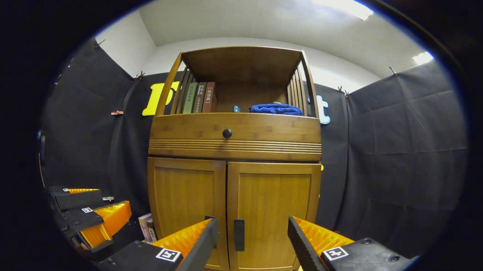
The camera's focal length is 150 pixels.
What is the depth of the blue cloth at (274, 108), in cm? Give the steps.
True span ~ 17.1 cm
Edge pixels: (251, 107), (301, 110)
Span in pixels = sqrt((301 - 251)**2 + (110 - 107)**2) = 50 px
Distance from the camera = focal length * true span / span in pixels = 150 * 17.1 / 50 = 51.3 cm
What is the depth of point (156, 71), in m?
0.929
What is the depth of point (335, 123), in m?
1.049
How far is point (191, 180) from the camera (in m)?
0.373
